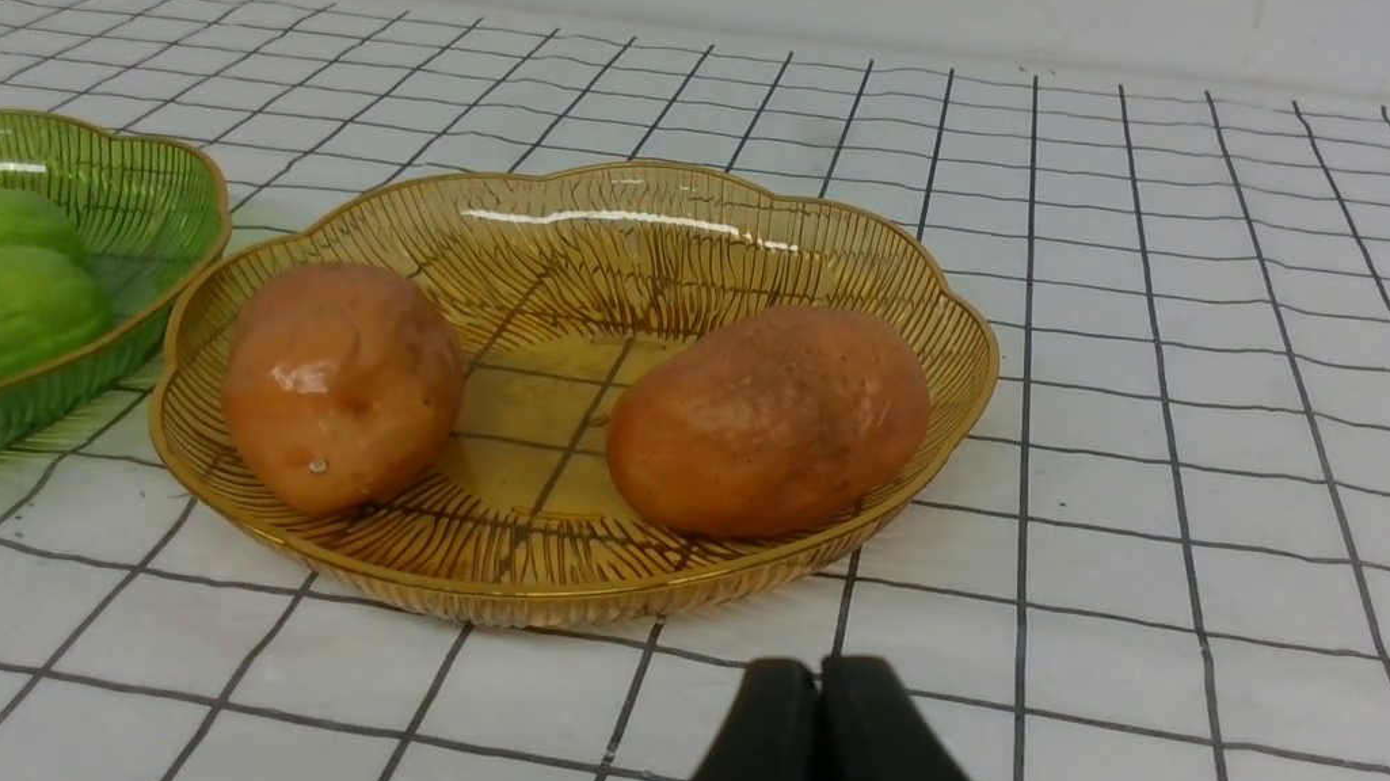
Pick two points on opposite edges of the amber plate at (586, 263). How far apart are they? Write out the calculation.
Physical size ≈ 24.4 cm
Opposite edges: (150, 423), (997, 366)
Size in the image = √((997 − 150)² + (423 − 366)²) = 849 px
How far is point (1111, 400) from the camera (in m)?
0.441
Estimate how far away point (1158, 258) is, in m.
0.537
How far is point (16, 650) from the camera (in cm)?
31.8
